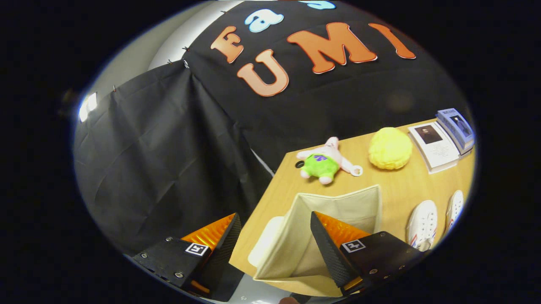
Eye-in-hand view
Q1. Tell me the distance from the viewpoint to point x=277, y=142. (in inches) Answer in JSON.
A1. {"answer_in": 39.2}

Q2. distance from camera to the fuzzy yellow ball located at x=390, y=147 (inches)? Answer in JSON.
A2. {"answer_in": 12.3}

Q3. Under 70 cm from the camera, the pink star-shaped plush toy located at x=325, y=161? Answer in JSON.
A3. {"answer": true}

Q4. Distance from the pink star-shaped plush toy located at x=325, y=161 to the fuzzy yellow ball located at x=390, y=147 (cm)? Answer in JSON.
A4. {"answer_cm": 23.2}

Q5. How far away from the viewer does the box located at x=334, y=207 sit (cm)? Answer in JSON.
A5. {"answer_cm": 26.9}

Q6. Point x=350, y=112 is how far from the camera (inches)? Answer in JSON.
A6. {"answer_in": 24.2}

